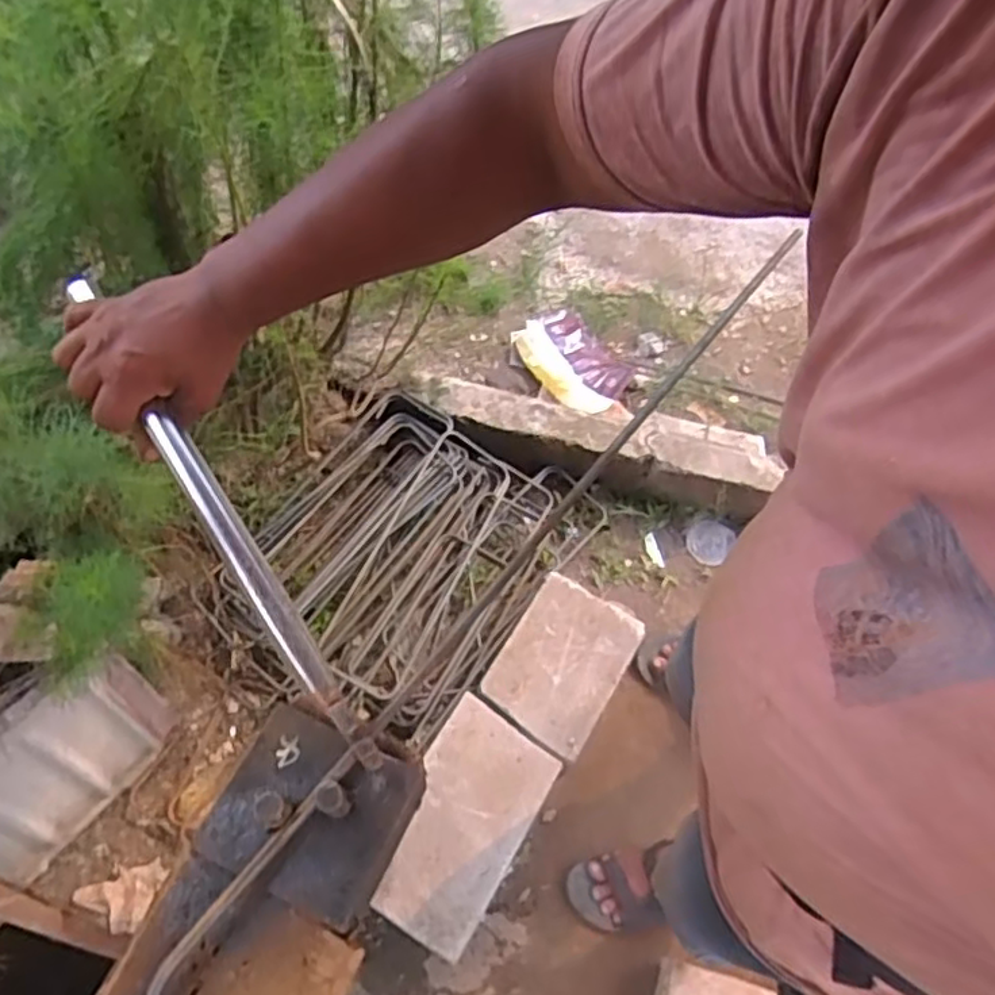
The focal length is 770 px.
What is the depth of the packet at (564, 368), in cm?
172.1
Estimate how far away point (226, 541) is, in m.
0.47
